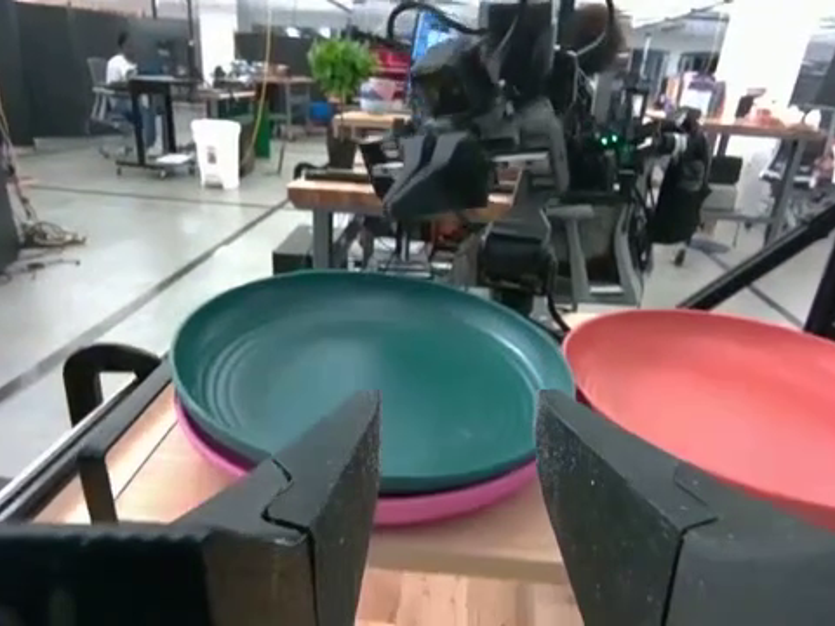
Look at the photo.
<question>Suppose the coral plate @ (759, 409) moved straight down the image without any sideways drift. Would it end up in the left half of the frame?
[A] no
[B] yes</question>
<answer>[A] no</answer>
<question>If the centre marker had to be moved to sit on the coral plate @ (759, 409), should the marker go left or right?
[A] left
[B] right</question>
<answer>[B] right</answer>
